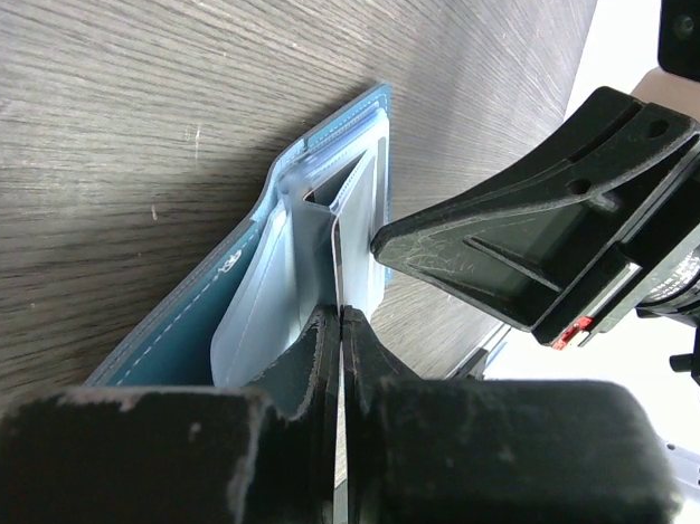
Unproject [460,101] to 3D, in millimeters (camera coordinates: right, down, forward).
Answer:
(65, -96, 260)

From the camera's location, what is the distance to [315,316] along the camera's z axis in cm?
13.3

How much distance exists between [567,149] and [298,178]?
11.2 centimetres

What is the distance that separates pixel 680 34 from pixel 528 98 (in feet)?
0.761

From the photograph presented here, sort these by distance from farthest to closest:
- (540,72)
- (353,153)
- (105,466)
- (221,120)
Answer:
(540,72), (353,153), (221,120), (105,466)

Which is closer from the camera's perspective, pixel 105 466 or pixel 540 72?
pixel 105 466

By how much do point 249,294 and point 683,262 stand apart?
0.181m

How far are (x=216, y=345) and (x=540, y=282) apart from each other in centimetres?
13.7

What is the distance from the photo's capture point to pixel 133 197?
0.335 ft

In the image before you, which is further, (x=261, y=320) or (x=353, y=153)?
(x=353, y=153)

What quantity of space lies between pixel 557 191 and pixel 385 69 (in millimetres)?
84

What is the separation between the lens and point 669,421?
594 mm

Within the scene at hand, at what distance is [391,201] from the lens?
21.9 cm

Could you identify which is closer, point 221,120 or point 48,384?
point 48,384

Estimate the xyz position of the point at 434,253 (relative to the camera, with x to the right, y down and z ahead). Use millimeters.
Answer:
(34, -4, 177)

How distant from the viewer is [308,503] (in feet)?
0.206

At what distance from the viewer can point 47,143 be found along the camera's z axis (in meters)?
0.084

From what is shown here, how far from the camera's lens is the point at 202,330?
0.397 ft

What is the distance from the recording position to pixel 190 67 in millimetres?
106

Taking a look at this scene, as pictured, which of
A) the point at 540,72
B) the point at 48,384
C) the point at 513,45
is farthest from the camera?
the point at 540,72

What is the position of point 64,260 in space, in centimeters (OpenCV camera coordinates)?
(-6.1, 0.0, 9.3)

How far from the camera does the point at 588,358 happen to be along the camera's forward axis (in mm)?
681

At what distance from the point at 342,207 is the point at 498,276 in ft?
0.266
